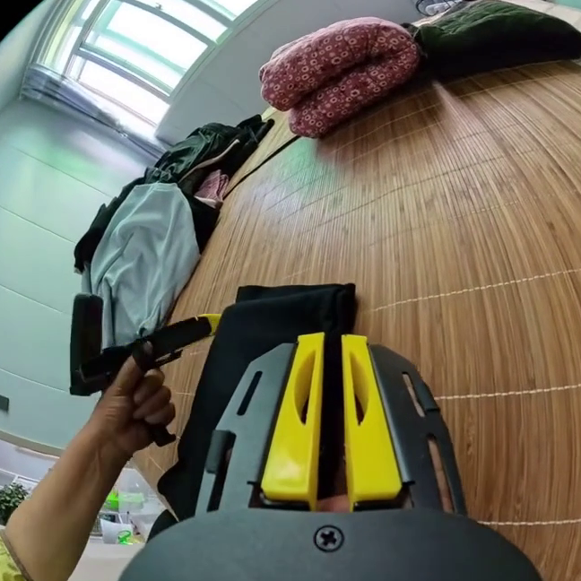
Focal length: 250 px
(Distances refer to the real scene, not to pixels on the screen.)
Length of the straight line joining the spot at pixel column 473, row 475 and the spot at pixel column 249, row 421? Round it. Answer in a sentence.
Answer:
The Euclidean distance from the spot at pixel column 473, row 475 to the spot at pixel column 249, row 421 measures 0.12 m.
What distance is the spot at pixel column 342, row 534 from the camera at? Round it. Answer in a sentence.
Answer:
The spot at pixel column 342, row 534 appears at a camera distance of 0.03 m.
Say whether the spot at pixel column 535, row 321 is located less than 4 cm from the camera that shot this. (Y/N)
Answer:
N.
